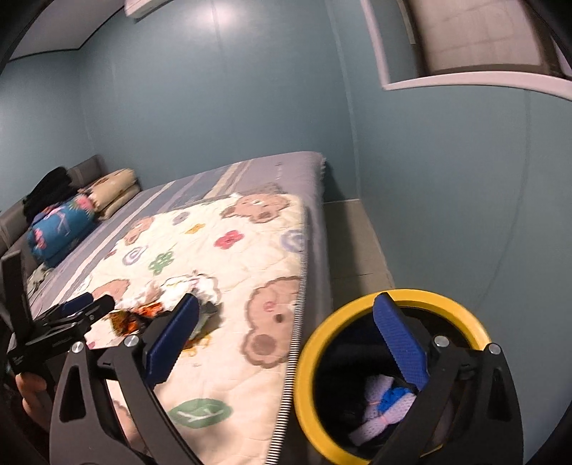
Which is further into the scene, the spot at pixel (301, 80) or the spot at pixel (359, 167)?
spot at pixel (359, 167)
Pick the nearer of the spot at pixel (443, 329) and the spot at pixel (309, 60).
spot at pixel (443, 329)
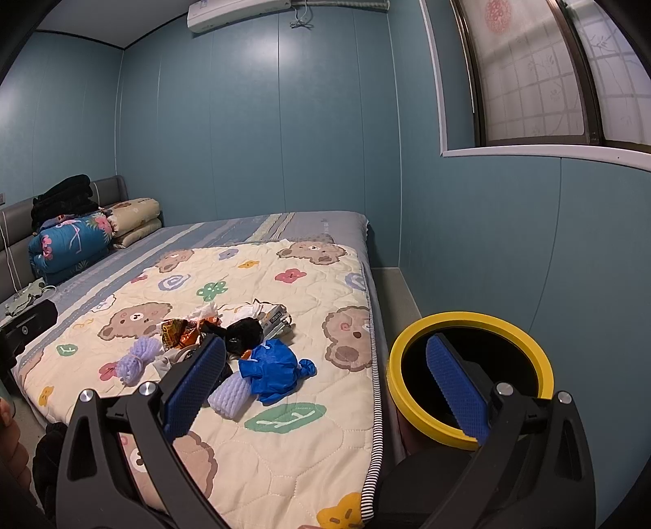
Which is further into the scene, the spot at pixel (199, 442) or the spot at pixel (125, 224)?
spot at pixel (125, 224)
Pick the nearer of the spot at pixel (418, 202) and the spot at pixel (295, 350).
spot at pixel (295, 350)
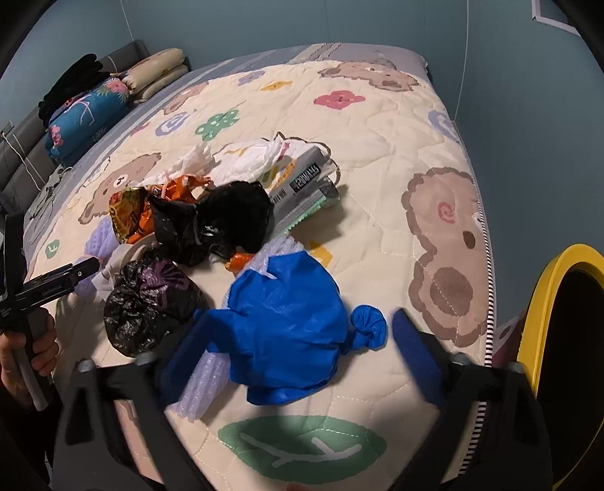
Which is further into the scene, the spot at pixel (231, 200) or the spot at pixel (452, 82)?
spot at pixel (452, 82)
Pick the nearer of the spot at pixel (301, 160) and the spot at pixel (359, 414).
spot at pixel (359, 414)
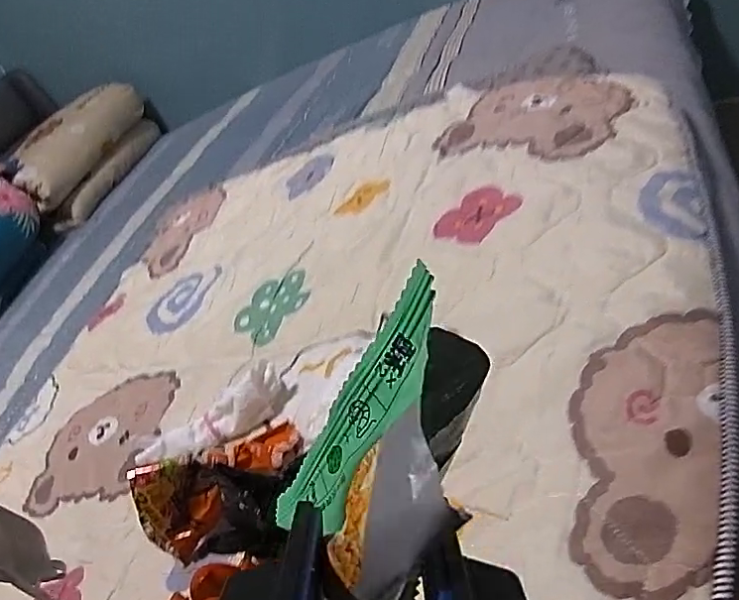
Which is further into the scene, the spot at pixel (136, 481) or the spot at pixel (162, 80)?
spot at pixel (162, 80)
Pick the nearer of the spot at pixel (387, 490) and the spot at pixel (502, 523).
spot at pixel (387, 490)
